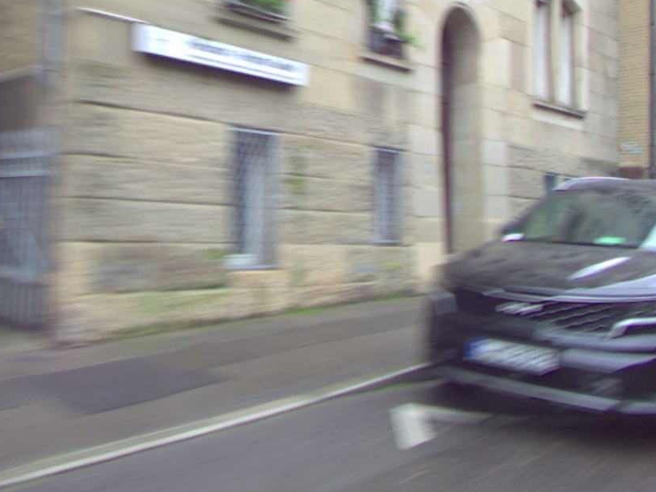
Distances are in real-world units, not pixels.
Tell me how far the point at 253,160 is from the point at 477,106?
197 inches

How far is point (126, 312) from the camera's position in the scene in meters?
7.21

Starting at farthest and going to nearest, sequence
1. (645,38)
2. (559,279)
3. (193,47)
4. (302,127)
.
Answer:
(645,38)
(302,127)
(193,47)
(559,279)

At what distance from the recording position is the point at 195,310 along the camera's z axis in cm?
791

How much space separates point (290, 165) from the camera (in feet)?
30.1

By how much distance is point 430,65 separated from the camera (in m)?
11.6

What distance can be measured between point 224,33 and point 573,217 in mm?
3836

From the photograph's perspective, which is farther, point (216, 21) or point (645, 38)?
point (645, 38)

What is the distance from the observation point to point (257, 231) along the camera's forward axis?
917cm

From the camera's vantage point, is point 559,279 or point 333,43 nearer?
point 559,279

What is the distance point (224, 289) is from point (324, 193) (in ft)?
6.52

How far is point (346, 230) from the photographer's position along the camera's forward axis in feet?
32.5

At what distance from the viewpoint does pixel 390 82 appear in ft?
35.4

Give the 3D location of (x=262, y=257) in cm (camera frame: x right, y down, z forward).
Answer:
(-76, 13, 915)

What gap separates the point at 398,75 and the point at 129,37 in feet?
15.1

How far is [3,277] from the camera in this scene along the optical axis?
7.62 metres

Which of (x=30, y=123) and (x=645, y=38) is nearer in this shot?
(x=30, y=123)

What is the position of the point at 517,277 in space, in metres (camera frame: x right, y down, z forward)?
(1.22, 0.19, 5.66)

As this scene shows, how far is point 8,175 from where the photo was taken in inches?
300

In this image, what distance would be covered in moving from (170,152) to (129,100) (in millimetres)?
679

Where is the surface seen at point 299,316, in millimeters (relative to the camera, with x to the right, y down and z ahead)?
(-324, 729, 8598)

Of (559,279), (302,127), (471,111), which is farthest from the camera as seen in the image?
(471,111)

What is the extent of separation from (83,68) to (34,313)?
2281 millimetres
